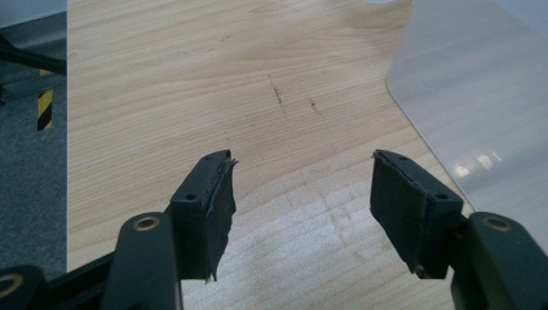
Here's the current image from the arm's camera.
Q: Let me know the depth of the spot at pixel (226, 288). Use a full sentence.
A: The estimated depth of the spot at pixel (226, 288) from the camera is 203 mm.
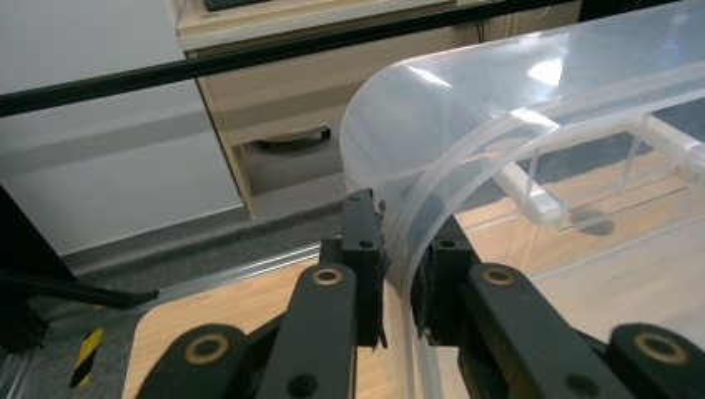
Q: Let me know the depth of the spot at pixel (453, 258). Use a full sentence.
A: The estimated depth of the spot at pixel (453, 258) from the camera is 76 mm.
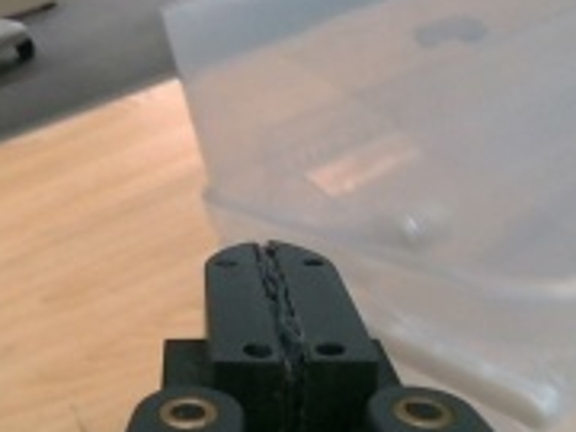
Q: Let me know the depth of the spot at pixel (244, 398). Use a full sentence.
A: The estimated depth of the spot at pixel (244, 398) from the camera is 80 mm.
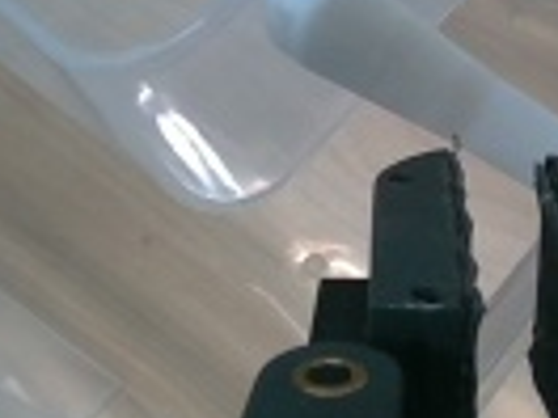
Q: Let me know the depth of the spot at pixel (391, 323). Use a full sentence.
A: The estimated depth of the spot at pixel (391, 323) from the camera is 79 mm.
